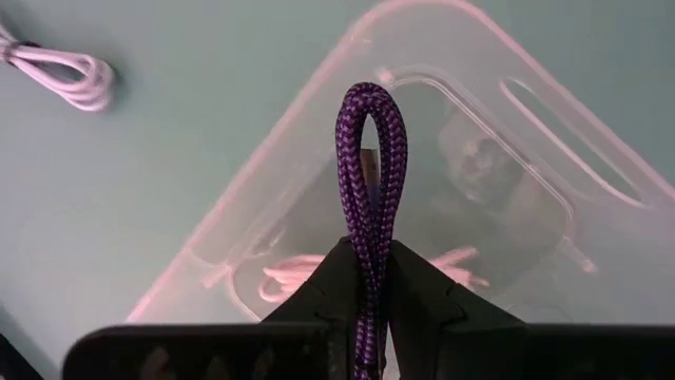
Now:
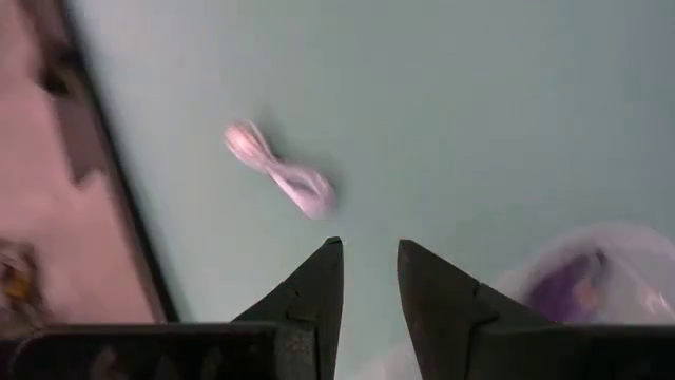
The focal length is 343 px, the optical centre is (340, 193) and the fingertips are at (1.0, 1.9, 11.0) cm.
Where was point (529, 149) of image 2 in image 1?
out of view
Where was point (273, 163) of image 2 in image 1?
[21, 53]
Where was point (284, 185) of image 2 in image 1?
[39, 76]
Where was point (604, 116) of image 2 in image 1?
out of view
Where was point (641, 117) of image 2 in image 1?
out of view
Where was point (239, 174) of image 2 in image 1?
out of view
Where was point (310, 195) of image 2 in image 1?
[81, 84]
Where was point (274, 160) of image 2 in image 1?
[22, 49]
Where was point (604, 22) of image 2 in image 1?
out of view
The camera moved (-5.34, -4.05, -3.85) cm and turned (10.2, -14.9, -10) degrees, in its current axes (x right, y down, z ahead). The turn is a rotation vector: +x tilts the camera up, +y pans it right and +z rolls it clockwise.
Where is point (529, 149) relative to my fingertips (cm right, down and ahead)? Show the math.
In image 1: out of view, so can't triangulate
Estimated depth ≈ 21.4 cm
Right of the camera = (x − centre x) × depth ÷ focal length = (529 − 340) × 21.4 ÷ 343 = 11.8 cm
Down from the camera = (y − centre y) × depth ÷ focal length = (149 − 193) × 21.4 ÷ 343 = -2.7 cm
From the fingertips = (right, down, depth) − fingertips = (11.8, -2.7, 21.4) − (1.0, 1.9, 11.0) = (10.8, -4.6, 10.4) cm
Between the fingers? no
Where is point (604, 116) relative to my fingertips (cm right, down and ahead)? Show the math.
In image 1: out of view, so can't triangulate
Estimated depth ≈ 19.5 cm
Right of the camera ≈ 15.3 cm
Down from the camera ≈ -4.4 cm
From the fingertips = (right, down, depth) − fingertips = (15.3, -4.4, 19.5) − (1.0, 1.9, 11.0) = (14.3, -6.3, 8.5) cm
Between the fingers? no
